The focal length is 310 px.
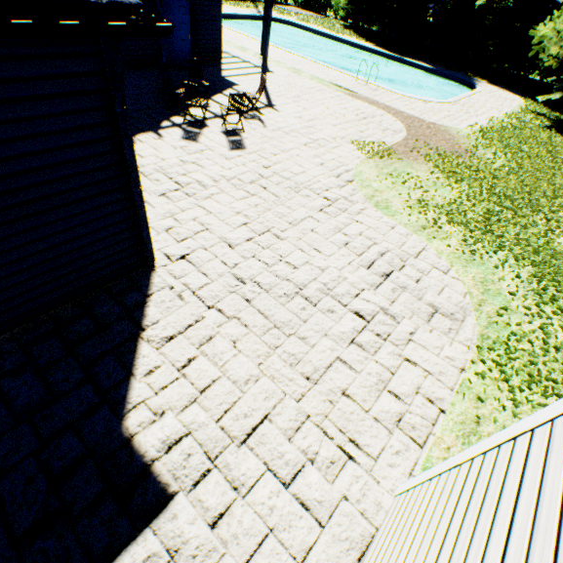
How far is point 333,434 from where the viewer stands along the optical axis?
12.8 ft

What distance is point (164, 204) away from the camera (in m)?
6.57

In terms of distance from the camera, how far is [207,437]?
3689mm

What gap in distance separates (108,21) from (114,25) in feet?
0.84

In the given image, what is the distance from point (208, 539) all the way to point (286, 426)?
4.28 ft

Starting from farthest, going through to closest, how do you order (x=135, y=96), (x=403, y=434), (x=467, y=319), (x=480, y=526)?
(x=135, y=96) → (x=467, y=319) → (x=403, y=434) → (x=480, y=526)

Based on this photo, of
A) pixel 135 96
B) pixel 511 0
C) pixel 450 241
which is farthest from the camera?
pixel 511 0

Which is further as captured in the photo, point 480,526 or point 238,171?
point 238,171

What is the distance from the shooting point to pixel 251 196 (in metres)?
7.25

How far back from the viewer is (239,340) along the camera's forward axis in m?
4.62

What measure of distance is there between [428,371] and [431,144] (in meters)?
9.75

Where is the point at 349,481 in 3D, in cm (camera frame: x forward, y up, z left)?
(359, -226, -78)

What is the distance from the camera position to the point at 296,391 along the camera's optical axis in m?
4.21

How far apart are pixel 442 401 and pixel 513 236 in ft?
18.7

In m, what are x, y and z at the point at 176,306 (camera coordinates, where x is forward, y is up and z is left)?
(4.86, -0.38, 1.62)

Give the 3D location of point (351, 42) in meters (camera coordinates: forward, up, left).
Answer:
(24.97, 19.64, -5.78)

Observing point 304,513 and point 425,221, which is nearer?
point 304,513

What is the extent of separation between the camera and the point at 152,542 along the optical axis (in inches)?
119

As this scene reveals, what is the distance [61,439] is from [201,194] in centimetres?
512

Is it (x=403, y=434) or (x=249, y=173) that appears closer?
(x=403, y=434)

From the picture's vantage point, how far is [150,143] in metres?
8.25

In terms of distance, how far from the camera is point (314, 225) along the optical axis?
22.4 ft

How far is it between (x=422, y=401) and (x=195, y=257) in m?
4.29
